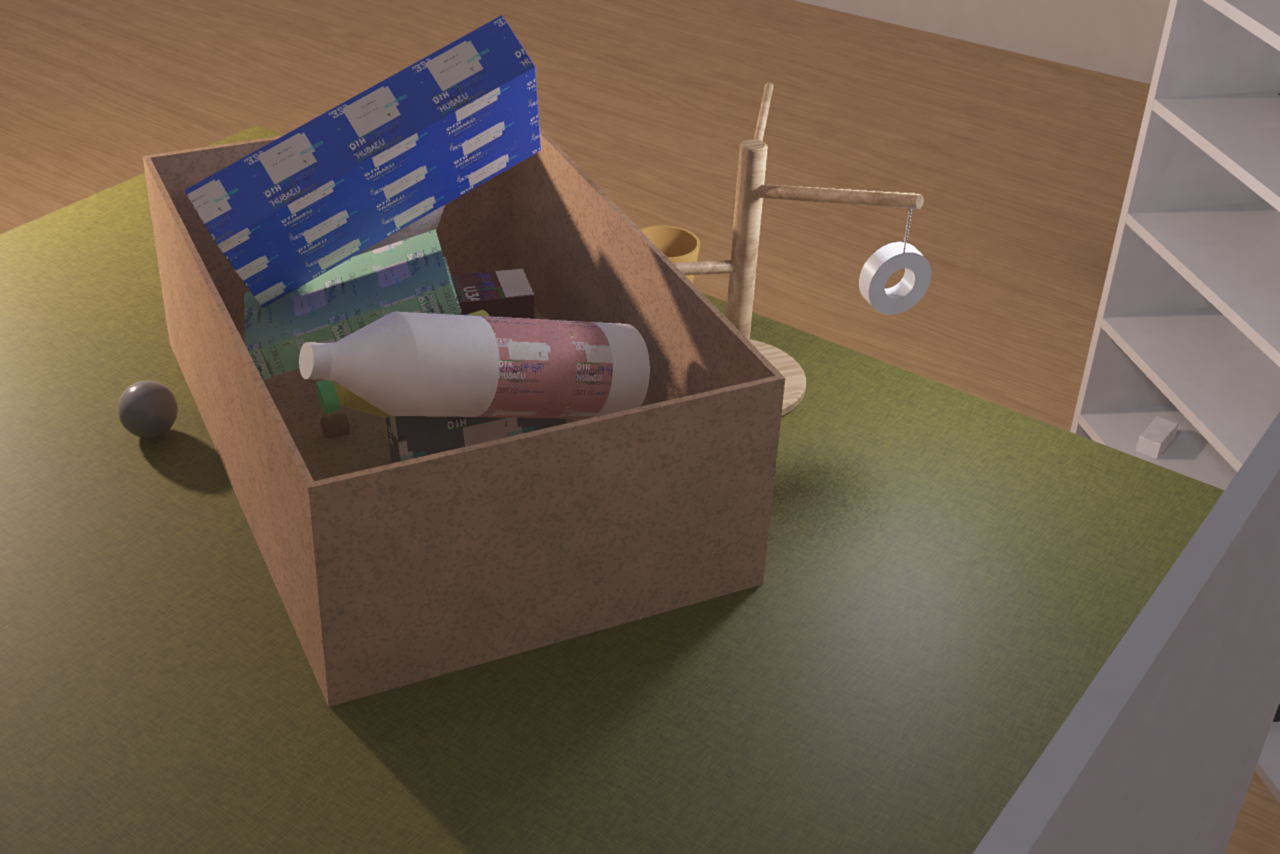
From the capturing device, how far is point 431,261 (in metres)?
1.51

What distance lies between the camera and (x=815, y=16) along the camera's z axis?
4517mm

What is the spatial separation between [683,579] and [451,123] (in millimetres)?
439

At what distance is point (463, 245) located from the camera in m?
1.83

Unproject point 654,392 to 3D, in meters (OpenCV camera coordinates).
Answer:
(0.014, -0.033, 1.574)

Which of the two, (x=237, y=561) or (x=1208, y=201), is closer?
(x=237, y=561)

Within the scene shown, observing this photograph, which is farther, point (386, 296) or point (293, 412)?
point (293, 412)

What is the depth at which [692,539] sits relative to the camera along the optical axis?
4.545ft

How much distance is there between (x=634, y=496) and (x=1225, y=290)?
118.0cm

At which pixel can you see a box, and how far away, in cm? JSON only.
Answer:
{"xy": [374, 163], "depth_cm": 136.5}

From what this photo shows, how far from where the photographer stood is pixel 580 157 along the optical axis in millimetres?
3702

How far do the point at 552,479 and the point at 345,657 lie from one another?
21.7 cm

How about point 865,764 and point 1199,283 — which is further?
point 1199,283

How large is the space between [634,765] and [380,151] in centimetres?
54.5

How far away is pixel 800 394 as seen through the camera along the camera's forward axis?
5.556ft

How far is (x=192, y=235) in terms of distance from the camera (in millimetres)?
1686

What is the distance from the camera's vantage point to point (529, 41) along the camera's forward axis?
427.5 cm

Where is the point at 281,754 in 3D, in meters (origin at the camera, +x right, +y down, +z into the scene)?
(-0.279, 0.255, 1.262)
